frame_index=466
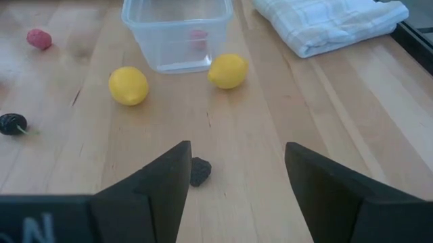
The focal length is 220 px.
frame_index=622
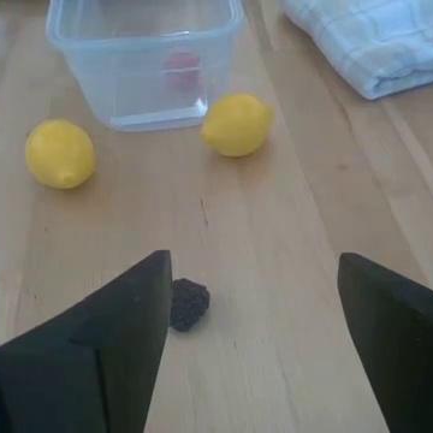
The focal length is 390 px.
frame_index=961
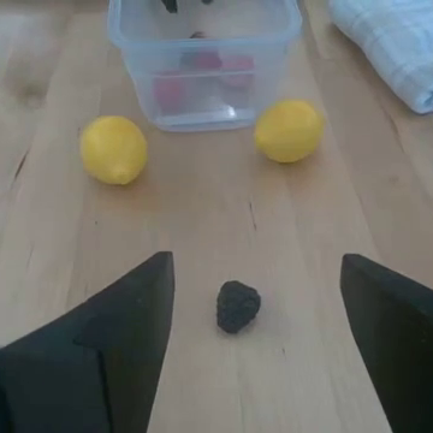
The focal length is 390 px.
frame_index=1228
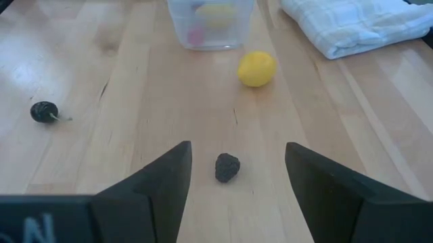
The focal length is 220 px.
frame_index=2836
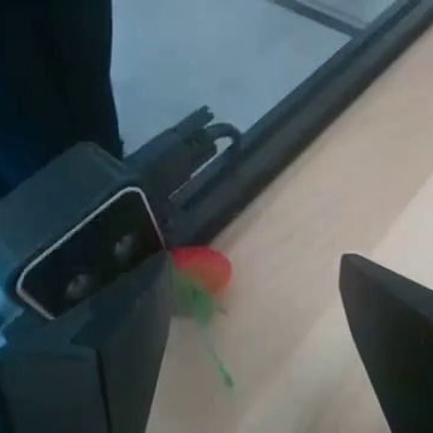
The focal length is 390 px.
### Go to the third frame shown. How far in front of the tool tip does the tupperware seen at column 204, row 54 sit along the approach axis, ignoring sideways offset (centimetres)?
16.4 centimetres

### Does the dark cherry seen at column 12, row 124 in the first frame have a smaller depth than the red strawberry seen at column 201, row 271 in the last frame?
No

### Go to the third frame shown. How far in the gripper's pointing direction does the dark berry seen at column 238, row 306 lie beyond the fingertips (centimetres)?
8.3 centimetres

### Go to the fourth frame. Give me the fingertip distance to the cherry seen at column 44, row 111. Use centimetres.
24.2 centimetres

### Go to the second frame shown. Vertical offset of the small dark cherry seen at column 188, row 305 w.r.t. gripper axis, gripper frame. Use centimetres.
6.1 centimetres down

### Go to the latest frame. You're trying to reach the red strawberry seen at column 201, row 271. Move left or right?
Left

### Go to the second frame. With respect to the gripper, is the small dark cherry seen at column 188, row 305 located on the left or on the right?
Left

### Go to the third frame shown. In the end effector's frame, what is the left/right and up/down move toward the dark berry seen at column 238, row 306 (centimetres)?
0.0 centimetres left, 6.2 centimetres down

